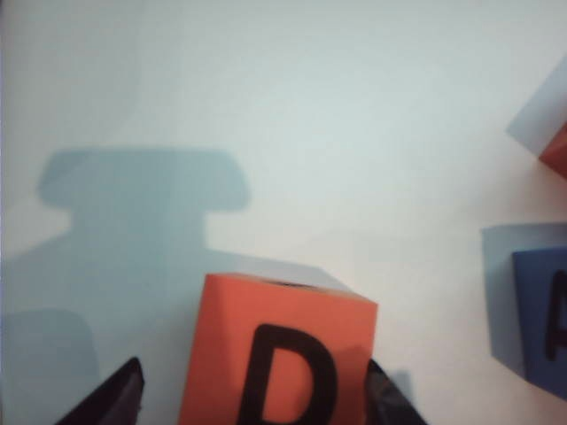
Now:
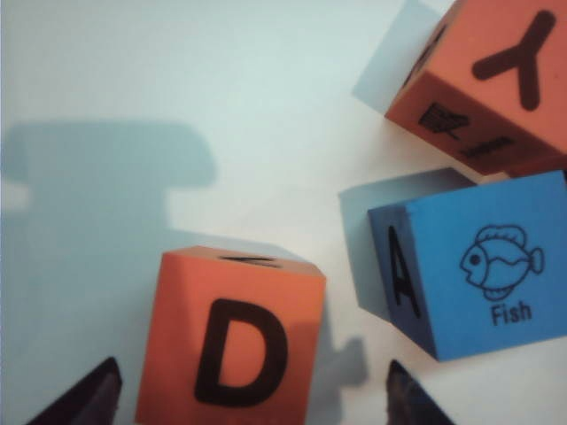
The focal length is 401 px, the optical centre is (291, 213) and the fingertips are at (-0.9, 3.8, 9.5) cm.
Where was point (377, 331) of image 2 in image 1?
[507, 386]
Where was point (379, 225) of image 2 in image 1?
[532, 269]
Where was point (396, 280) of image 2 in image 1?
[555, 330]
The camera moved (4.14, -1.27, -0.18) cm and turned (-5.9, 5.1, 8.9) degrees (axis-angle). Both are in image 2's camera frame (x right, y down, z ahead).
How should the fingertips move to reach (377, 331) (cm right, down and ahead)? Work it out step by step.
In image 1: (507, 386)
Lens distortion: small
With the camera's turn undone = (507, 386) rotated by (5.9, -5.1, -8.9) degrees = (476, 303)
Shift in x = 476 - 377 = 99 px
Pixels from centre = 476 - 291 = 185 px
Depth = (focal length * move right - pixels from centre * move ahead) / shift = (401 * 4.14 - 185 * (-0.18)) / 99 = (1660.14 - (-33.3)) / 99 = 1693.44 / 99 = 17.1 cm
Right of the camera = (x - centre x) * depth / focal length = (377 - 291) * 17.1 / 401 = 3.7 cm
Down from the camera = (y - centre y) * depth / focal length = (331 - 213) * 17.1 / 401 = 5.0 cm
From the fingertips = (right, down, depth) - fingertips = (3.7, 5.0, 17.1) - (-0.9, 3.8, 9.5) = (4.6, 1.2, 7.6) cm
Between the fingers? no
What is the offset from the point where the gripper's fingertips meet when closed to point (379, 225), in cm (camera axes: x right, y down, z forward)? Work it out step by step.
In image 1: (532, 269)
Lens distortion: small
With the camera's turn undone = (532, 269) rotated by (5.9, -5.1, -8.9) degrees = (487, 193)
Shift in x = 487 - 379 = 108 px
Pixels from centre = 487 - 291 = 196 px
Depth = (focal length * move right - pixels from centre * move ahead) / shift = (401 * 4.14 - 196 * (-0.18)) / 108 = (1660.14 - (-35.28)) / 108 = 1695.42 / 108 = 15.7 cm
Right of the camera = (x - centre x) * depth / focal length = (379 - 291) * 15.7 / 401 = 3.4 cm
Down from the camera = (y - centre y) * depth / focal length = (225 - 213) * 15.7 / 401 = 0.5 cm
From the fingertips = (right, down, depth) - fingertips = (3.4, 0.5, 15.7) - (-0.9, 3.8, 9.5) = (4.3, -3.3, 6.2) cm
Between the fingers? no
